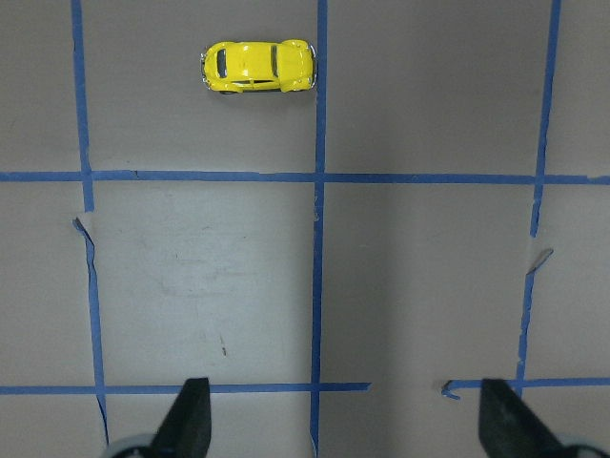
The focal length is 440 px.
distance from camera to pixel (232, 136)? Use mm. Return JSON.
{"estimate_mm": 461}

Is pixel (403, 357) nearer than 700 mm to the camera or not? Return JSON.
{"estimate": true}

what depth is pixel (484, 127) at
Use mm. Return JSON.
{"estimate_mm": 474}

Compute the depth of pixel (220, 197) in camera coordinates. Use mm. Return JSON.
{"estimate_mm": 470}

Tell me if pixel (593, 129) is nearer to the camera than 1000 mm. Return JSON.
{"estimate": true}

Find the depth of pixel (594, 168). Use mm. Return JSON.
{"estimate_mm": 488}

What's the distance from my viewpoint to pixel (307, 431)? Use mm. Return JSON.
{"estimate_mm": 518}

